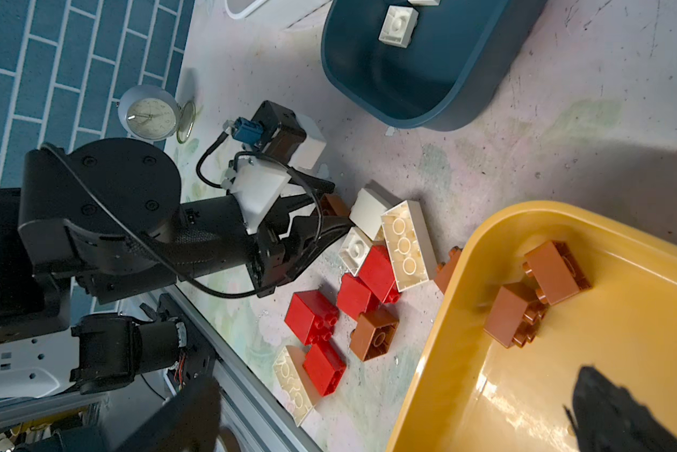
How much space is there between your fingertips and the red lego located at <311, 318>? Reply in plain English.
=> Distance is 27.3 cm.
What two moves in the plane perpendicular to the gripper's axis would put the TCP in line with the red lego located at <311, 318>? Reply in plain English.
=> It's 7.2 cm left and 17.8 cm down.
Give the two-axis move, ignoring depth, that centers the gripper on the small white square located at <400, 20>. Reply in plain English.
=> It needs 1.5 cm right and 6.1 cm up.
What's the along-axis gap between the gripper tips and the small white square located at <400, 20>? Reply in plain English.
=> About 30.5 cm along the axis.
